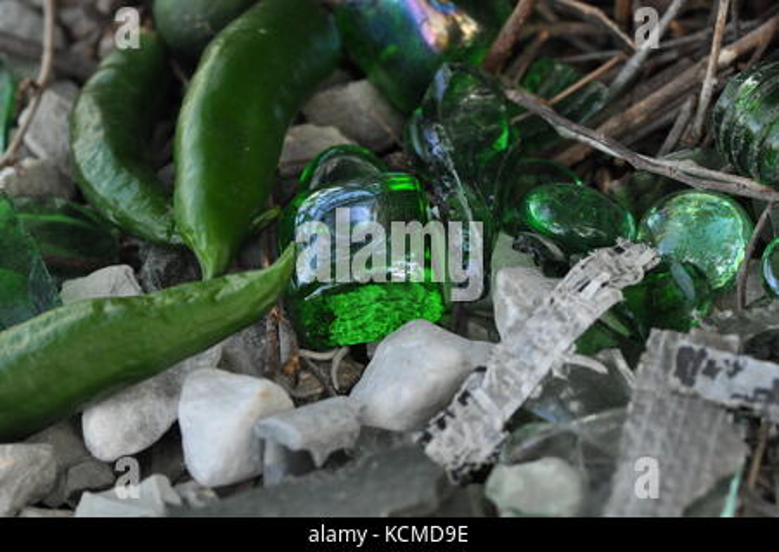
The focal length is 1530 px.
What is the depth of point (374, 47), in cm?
31.1
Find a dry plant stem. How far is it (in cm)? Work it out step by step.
Location: (748, 256)
Opposite edges: (736, 308), (769, 203)
Size in pixels = sqrt((769 - 736)^2 + (308 - 203)^2) = 110 px
Real size ≈ 1.9 cm
Distance from the camera = focal length * real size / size in pixels = 1530 * 1.9 / 110 = 26.4 cm
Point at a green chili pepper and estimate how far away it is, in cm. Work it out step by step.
Location: (123, 141)
Opposite edges: (118, 49), (127, 231)
Size in pixels = sqrt((127 - 118)^2 + (231 - 49)^2) = 182 px
Real size ≈ 3.6 cm
Distance from the camera = focal length * real size / size in pixels = 1530 * 3.6 / 182 = 30.3 cm
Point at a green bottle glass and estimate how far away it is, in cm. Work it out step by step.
Location: (350, 267)
Opposite edges: (352, 343), (369, 170)
Size in pixels = sqrt((369 - 352)^2 + (343 - 170)^2) = 174 px
Real size ≈ 3.0 cm
Distance from the camera = focal length * real size / size in pixels = 1530 * 3.0 / 174 = 26.4 cm
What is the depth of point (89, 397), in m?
0.253
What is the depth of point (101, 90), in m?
0.308
